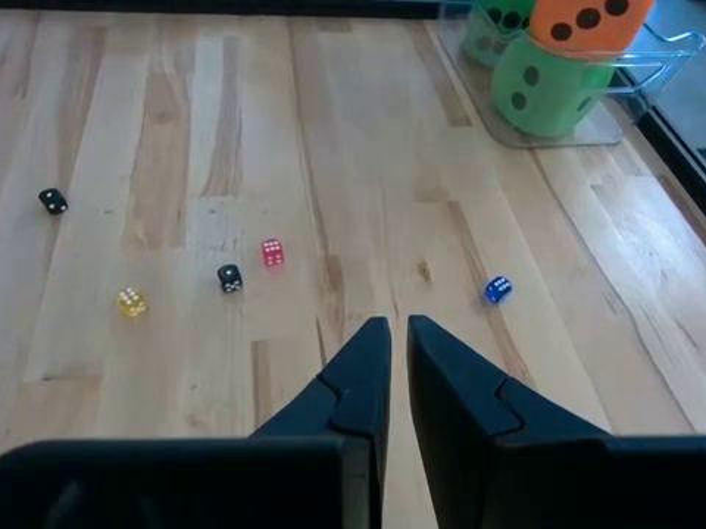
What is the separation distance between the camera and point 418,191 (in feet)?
1.327

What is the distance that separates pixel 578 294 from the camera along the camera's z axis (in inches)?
14.06

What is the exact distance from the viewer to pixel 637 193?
1.418ft

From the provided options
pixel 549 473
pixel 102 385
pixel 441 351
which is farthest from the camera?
pixel 102 385

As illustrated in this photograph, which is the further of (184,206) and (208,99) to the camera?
(208,99)

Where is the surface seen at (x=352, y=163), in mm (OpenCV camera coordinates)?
(0, -87, 416)

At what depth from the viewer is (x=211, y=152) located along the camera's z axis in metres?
0.408

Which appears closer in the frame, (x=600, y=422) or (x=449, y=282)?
(x=600, y=422)

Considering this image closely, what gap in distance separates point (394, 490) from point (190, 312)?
16.8cm

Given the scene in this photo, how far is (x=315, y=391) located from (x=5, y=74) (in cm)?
52.2

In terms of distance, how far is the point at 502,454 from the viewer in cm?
5.5

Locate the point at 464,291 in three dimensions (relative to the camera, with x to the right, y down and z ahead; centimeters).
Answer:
(8.1, 2.0, 34.9)

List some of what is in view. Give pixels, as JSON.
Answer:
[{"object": "clear plastic tray", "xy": [659, 52]}]

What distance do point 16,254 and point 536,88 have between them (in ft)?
1.375

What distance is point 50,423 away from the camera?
10.53 inches

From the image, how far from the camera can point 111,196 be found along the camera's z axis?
1.209 ft

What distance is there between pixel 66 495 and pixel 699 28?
3502mm

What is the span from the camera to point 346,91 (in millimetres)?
478
